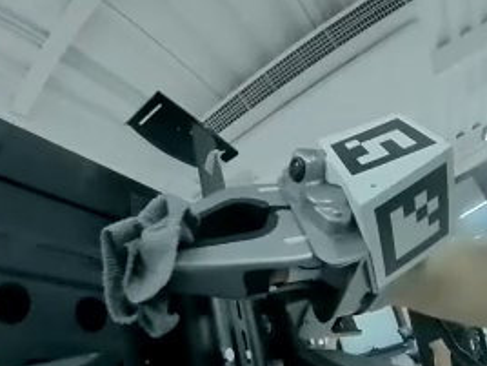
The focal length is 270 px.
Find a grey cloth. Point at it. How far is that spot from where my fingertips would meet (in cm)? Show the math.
Where the fingertips would meet: pixel (228, 348), depth ≈ 11.0 cm
Grey cloth: pixel (140, 248), depth ≈ 14.5 cm
Ahead = object depth - fingertip depth = 14.5 - 11.0 = 3.5 cm
Right of the fingertips ≈ -4.5 cm
Down from the fingertips ≈ -3.9 cm
Straight-line distance = √(ahead² + right² + down²) = √(3.5² + (-4.5)² + (-3.9)²) = 6.9 cm
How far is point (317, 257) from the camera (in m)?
0.148
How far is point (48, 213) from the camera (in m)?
0.317
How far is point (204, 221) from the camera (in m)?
0.203
